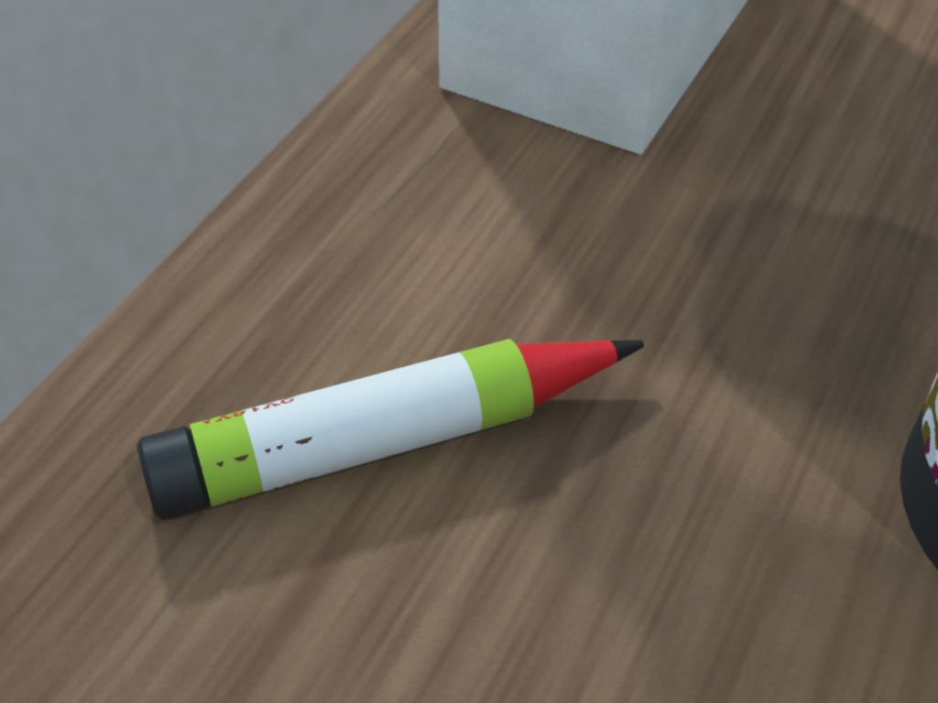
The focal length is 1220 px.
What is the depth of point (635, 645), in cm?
20.9
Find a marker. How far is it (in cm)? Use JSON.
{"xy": [361, 421], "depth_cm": 22.3}
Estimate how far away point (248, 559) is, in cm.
21.9
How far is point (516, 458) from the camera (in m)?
0.235
